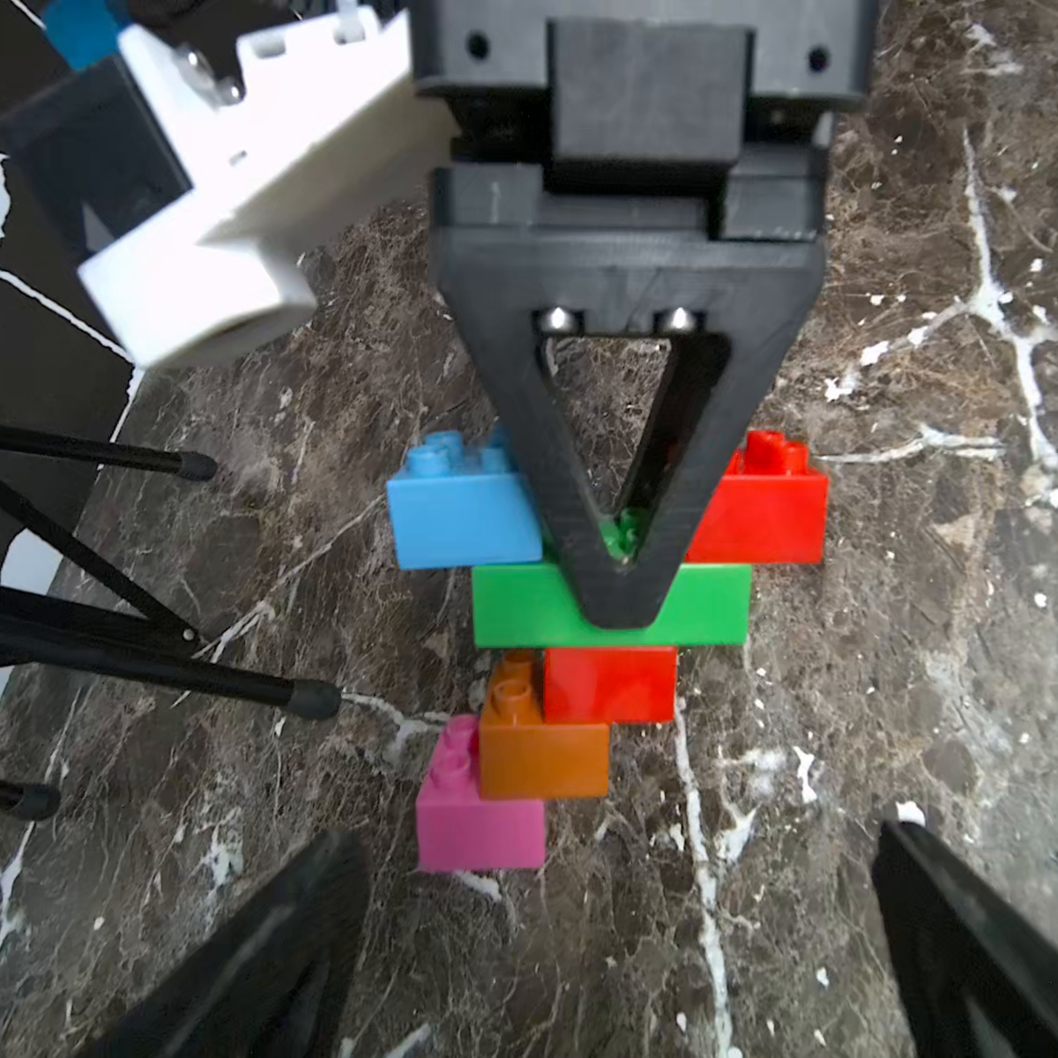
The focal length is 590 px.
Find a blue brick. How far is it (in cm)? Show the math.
Pixel: (464, 516)
Opposite edges: (458, 433), (468, 566)
Apparent span = √((468 − 458)² + (566 − 433)²) = 133 px
True span ≈ 3.1 cm
Depth = focal length × true span ÷ apparent span = 590 × 3.1 ÷ 133 = 13.8 cm
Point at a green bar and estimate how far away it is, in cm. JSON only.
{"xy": [523, 600], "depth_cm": 13.3}
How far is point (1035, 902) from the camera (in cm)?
19.6
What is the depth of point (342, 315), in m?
0.43
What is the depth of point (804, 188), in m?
0.10
